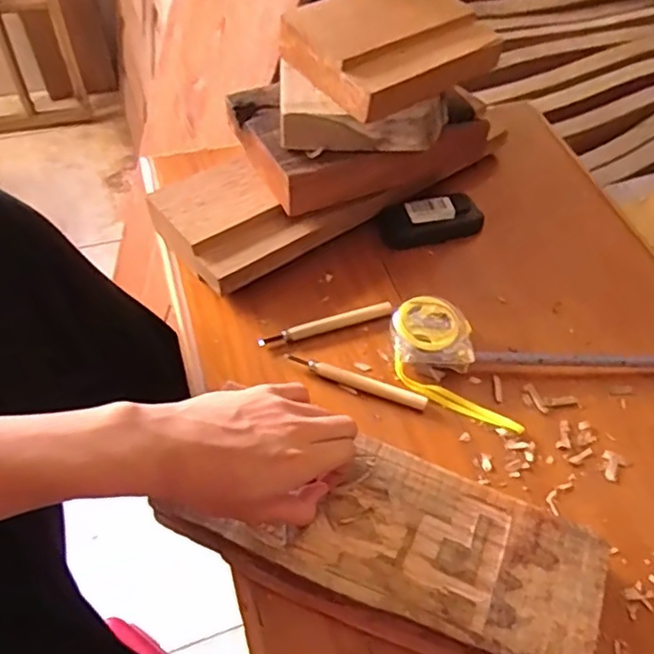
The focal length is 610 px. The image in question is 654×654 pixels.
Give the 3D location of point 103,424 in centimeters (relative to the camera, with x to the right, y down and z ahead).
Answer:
(-13.2, 5.8, 36.7)

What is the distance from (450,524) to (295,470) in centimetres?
12.3

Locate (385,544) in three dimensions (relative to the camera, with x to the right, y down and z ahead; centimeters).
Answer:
(4.0, 14.9, 40.9)

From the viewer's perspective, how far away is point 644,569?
1.436 feet

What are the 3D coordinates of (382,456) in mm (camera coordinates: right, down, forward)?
(42, 97, 448)

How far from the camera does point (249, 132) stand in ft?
2.011

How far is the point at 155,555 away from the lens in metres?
1.178

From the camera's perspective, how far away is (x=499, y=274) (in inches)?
24.61

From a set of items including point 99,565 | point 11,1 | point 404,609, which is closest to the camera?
point 404,609

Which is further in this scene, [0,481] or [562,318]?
[562,318]

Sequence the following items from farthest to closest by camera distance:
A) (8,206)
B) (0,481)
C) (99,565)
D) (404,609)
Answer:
(99,565) > (8,206) > (404,609) > (0,481)

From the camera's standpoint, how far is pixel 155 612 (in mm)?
1142

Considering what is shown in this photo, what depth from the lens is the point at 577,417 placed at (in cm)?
51.6

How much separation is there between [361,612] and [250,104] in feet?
1.584

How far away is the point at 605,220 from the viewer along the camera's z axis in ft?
2.249

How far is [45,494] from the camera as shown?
35.6 cm

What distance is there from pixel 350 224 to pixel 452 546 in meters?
0.347

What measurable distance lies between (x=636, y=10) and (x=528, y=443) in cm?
111.8

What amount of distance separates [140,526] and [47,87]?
57.85 inches

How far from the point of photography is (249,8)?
75.1cm

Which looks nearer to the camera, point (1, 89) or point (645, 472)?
point (645, 472)

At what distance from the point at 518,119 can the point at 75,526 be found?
40.52 inches

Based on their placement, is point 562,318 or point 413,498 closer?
point 413,498
